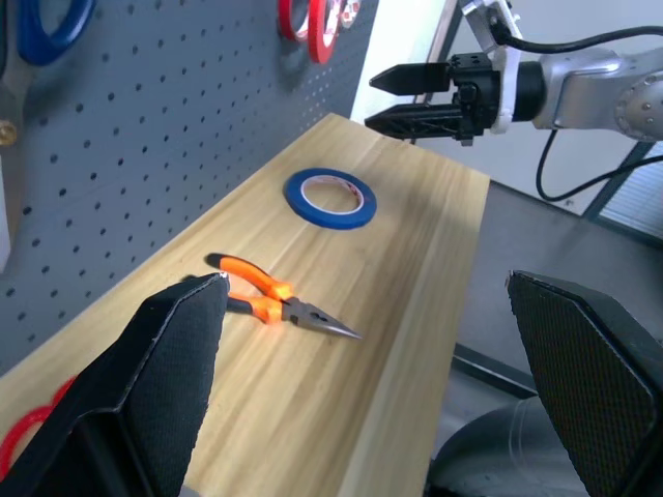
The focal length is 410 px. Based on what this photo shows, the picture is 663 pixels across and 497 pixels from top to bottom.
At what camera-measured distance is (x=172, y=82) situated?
0.987ft

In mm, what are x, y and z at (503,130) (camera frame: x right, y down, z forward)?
(151, -105, 353)

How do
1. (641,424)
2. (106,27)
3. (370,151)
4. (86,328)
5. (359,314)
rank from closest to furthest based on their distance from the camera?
1. (641,424)
2. (106,27)
3. (86,328)
4. (359,314)
5. (370,151)

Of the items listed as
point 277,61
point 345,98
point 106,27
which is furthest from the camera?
point 345,98

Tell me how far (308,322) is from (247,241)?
0.385 feet

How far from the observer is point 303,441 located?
0.935 ft

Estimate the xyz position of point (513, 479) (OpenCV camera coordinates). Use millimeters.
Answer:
(199, 251, 438)

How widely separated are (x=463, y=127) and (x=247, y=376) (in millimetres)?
279

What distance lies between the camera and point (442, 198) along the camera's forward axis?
1.852ft

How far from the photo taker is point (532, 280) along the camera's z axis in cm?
9.4

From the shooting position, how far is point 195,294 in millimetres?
86

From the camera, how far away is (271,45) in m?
0.412

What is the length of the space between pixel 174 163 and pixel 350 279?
0.642 feet

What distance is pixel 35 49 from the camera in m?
0.166

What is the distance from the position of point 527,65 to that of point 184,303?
371 mm

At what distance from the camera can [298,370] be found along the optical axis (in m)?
0.325

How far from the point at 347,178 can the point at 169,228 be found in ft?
0.784

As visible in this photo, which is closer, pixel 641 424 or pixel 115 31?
pixel 641 424

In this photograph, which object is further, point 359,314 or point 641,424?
point 359,314

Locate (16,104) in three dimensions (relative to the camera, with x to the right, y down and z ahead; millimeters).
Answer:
(-135, -63, 172)

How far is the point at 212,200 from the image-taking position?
1.438ft

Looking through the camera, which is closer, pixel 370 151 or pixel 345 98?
pixel 370 151
